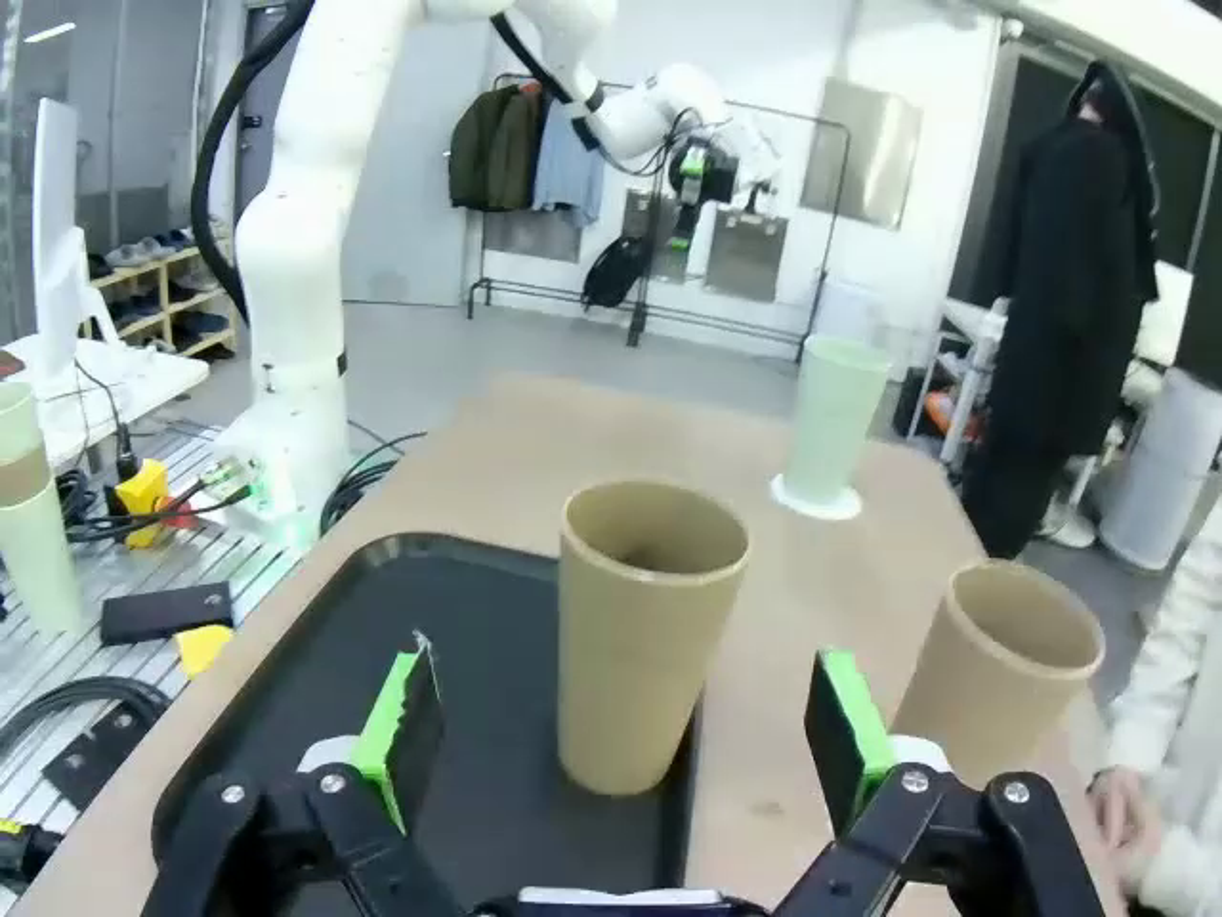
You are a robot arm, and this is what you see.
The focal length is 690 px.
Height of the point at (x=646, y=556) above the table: 4.7 inches.
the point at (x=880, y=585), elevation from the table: 0.0 inches.
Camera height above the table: 12.3 inches.
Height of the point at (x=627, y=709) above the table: 3.1 inches.
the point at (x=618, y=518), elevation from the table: 5.5 inches.
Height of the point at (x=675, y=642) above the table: 4.9 inches.
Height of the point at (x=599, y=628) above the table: 4.9 inches.
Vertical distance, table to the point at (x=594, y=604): 5.3 inches.
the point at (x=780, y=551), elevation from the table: 0.0 inches.
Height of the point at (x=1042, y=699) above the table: 5.5 inches.
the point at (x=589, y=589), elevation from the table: 5.6 inches.
